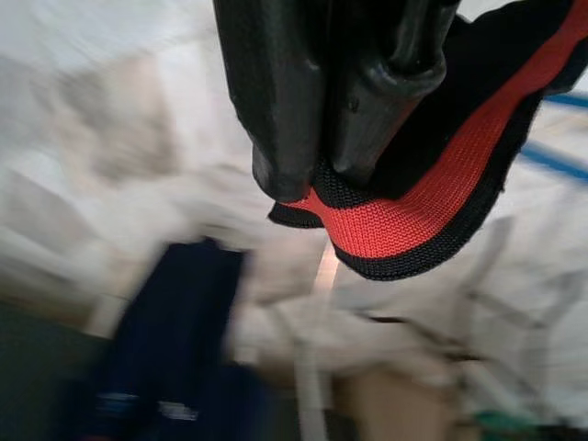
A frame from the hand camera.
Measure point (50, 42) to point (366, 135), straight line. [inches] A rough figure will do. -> 38
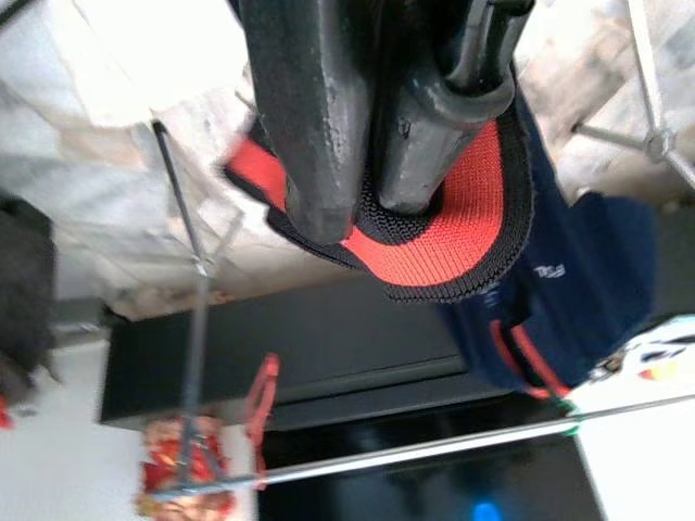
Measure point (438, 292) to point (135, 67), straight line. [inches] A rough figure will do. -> 41
